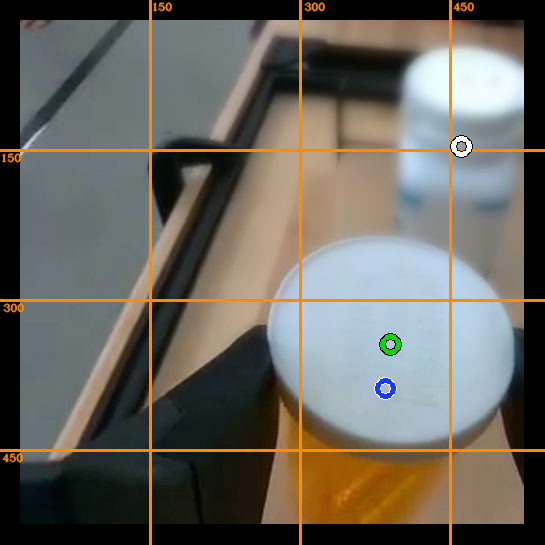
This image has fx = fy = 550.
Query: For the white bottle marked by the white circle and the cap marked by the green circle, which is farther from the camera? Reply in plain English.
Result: My answer is the white bottle.
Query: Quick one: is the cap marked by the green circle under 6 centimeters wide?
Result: yes
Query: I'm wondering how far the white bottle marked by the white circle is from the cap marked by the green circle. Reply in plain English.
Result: Roughly 8.3 centimeters.
